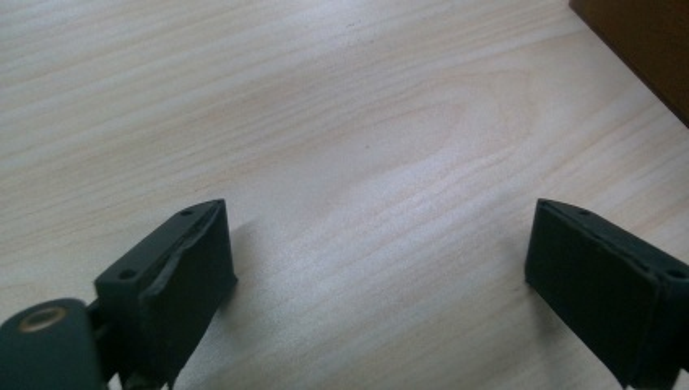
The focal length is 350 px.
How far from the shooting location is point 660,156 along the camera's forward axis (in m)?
0.114

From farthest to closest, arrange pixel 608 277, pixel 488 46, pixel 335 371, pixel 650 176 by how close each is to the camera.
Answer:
pixel 488 46
pixel 650 176
pixel 335 371
pixel 608 277

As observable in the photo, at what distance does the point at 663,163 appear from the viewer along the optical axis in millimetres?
114

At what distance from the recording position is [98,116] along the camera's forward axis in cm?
12.1

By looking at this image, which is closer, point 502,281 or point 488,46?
point 502,281

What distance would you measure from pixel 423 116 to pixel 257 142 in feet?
0.186

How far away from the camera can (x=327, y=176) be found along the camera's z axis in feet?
0.368

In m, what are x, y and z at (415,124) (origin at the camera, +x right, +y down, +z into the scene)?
(0.024, -0.024, 0.119)

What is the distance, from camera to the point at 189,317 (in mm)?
69

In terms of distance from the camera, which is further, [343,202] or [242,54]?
[242,54]

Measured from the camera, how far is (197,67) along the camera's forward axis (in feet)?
0.423

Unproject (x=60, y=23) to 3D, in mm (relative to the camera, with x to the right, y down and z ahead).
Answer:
(-111, -67, 137)

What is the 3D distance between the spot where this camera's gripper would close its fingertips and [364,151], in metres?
0.022

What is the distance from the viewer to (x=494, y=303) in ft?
0.321

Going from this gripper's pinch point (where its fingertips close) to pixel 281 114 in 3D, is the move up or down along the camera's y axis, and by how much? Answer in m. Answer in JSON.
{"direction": "up", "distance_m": 0.035}

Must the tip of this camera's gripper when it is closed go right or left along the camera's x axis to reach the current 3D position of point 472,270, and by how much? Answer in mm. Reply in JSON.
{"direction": "right", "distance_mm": 27}

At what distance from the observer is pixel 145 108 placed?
0.122 metres

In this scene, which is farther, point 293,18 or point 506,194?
point 293,18

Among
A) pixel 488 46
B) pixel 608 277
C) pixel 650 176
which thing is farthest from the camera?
pixel 488 46

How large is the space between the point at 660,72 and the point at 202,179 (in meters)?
0.156

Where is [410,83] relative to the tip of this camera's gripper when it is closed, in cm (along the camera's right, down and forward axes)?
(1.4, -4.7, 1.2)

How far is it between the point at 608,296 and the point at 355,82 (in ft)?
0.316

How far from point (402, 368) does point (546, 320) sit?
42 mm

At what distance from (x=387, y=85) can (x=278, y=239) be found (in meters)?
0.066

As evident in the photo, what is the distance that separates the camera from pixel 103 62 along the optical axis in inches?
5.11

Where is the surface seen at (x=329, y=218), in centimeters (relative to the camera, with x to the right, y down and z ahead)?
(-0.5, 0.7, 10.7)
